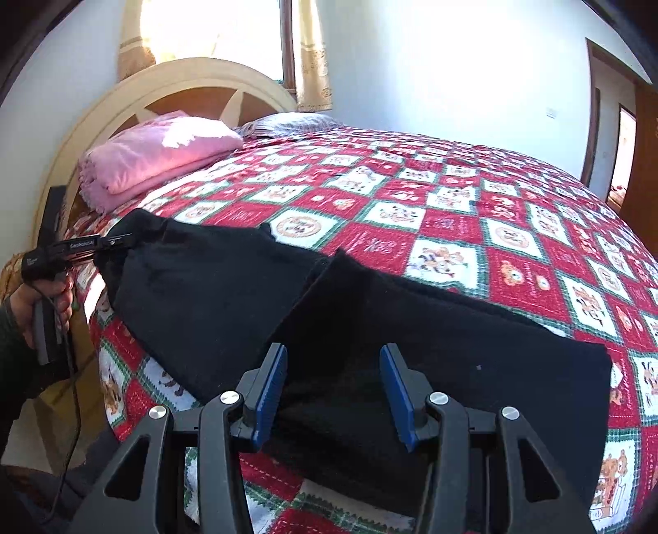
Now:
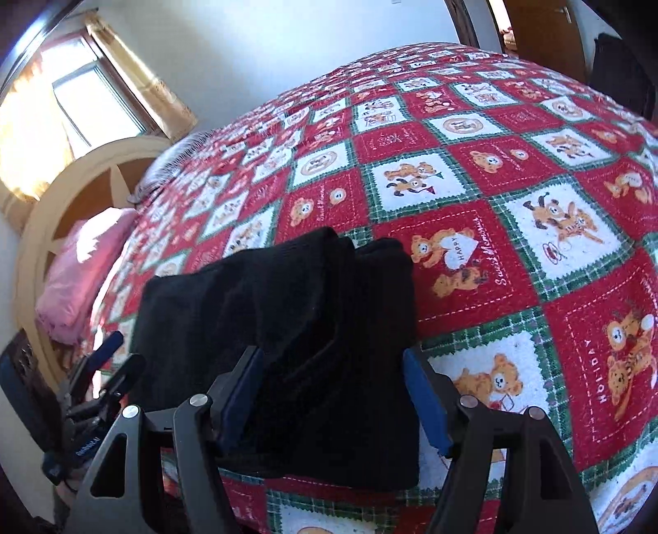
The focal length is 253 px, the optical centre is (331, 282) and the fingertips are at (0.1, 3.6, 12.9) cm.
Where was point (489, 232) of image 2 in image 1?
[627, 372]
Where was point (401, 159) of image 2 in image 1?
[579, 282]
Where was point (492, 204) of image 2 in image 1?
[628, 354]
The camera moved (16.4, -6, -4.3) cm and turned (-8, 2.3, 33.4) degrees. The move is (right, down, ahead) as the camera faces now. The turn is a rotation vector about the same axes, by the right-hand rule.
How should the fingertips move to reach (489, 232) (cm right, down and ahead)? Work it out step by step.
Same point in image 1: (627, 372)
Lens distortion: too large to triangulate
Depth by eye ≈ 14.6 cm
Right of the camera ≈ 10.8 cm
Down from the camera ≈ -3.4 cm
Offset = (right, down, depth) - fingertips = (10.8, -3.4, 14.6) - (0.1, 3.6, 12.9) = (10.7, -7.0, 1.7) cm
If I closed now, would that point be between the fingertips? no
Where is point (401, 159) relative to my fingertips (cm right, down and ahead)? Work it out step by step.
Same point in image 1: (579, 282)
Lens distortion: too large to triangulate
Depth by eye ≈ 23.3 cm
Right of the camera ≈ 7.2 cm
Down from the camera ≈ -12.8 cm
Offset = (right, down, depth) - fingertips = (7.2, -12.8, 23.3) - (0.1, 3.6, 12.9) = (7.1, -16.4, 10.4) cm
If I closed now, would that point be between the fingertips? no
